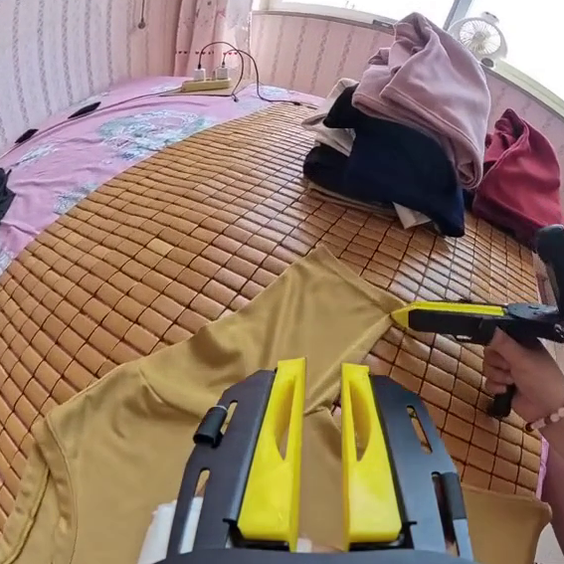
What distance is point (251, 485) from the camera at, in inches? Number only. 2.4
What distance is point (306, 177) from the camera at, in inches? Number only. 19.2
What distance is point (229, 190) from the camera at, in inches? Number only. 19.1
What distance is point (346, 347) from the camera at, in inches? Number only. 11.8
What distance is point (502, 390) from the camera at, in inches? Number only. 8.6
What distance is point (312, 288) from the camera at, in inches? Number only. 13.9
